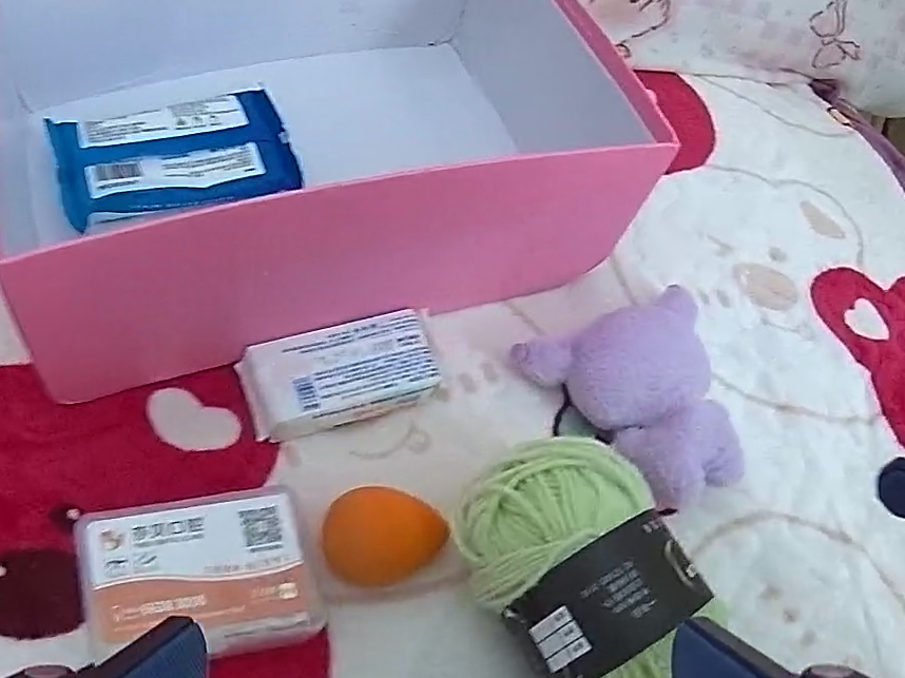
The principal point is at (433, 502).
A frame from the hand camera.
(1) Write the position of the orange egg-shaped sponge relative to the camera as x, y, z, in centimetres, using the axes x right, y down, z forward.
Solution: (-1.9, 3.6, 30.8)
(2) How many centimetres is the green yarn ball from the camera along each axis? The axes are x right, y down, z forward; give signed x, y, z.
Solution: (5.0, 4.6, 27.6)
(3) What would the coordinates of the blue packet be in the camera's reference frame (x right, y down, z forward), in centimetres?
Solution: (-13.0, -14.1, 37.1)
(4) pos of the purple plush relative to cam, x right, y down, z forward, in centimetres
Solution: (9.9, -1.8, 35.6)
